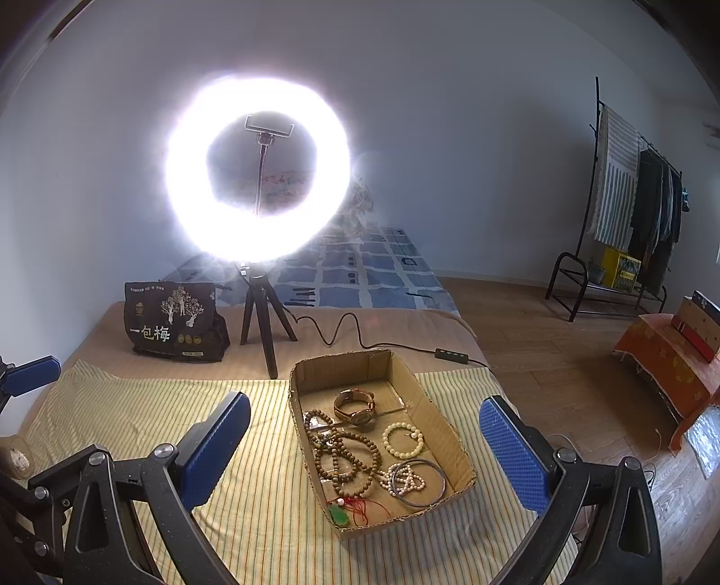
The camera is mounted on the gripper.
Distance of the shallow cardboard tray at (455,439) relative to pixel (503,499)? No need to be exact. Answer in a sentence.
That's roughly 12 cm.
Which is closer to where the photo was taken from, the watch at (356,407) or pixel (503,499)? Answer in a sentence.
That would be pixel (503,499).
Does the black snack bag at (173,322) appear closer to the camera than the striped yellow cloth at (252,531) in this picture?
no
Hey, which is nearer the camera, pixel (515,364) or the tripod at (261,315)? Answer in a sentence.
The tripod at (261,315) is closer.
